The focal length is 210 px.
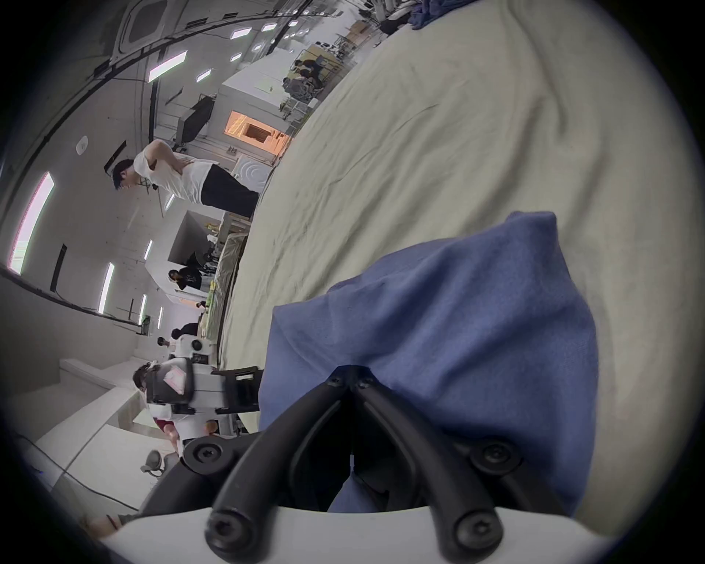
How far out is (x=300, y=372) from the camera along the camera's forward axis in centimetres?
14.2

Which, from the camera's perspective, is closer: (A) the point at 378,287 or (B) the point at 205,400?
(A) the point at 378,287

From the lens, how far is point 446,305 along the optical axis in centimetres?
8.5

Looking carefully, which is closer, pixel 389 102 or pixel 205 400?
pixel 205 400

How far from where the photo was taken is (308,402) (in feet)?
0.24

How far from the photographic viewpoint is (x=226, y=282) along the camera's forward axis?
155.6 cm

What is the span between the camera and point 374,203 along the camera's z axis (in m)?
0.17

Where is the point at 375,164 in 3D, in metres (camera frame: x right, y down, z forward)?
(0.023, -0.116, 0.184)

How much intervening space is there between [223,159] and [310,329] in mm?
8331

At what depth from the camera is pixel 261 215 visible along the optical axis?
0.78 m

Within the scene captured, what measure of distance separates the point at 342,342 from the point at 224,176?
1.56m

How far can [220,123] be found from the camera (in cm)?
473.7

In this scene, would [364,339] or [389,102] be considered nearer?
[364,339]

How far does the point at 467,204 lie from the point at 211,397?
26.4 centimetres

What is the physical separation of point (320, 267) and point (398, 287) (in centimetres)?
12.4

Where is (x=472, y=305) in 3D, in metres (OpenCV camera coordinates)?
(0.049, 0.009, 0.077)

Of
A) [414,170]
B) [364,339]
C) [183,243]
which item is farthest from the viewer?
[183,243]

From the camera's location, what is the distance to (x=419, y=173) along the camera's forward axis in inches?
5.28

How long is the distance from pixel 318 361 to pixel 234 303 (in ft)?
2.49

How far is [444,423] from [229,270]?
1.89m

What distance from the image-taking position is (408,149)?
5.91 inches

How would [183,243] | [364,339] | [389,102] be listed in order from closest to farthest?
[364,339]
[389,102]
[183,243]

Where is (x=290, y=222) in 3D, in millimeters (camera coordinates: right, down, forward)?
(-112, -110, 359)
